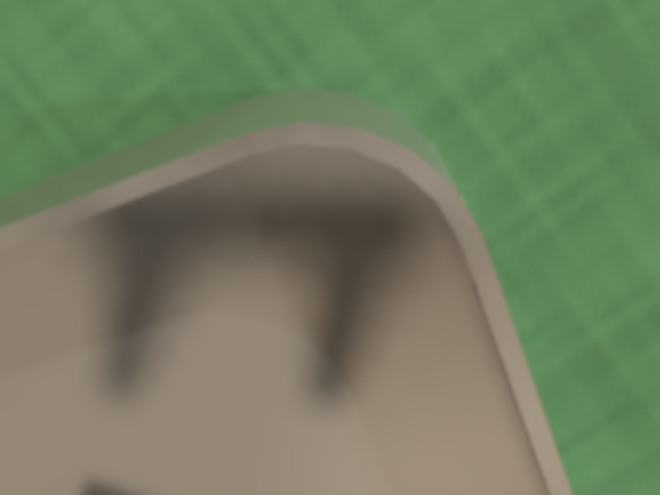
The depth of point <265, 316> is 146 mm.
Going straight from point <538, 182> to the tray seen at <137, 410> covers 66 mm.
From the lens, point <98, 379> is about 149 mm away.
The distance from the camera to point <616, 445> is 158 mm.
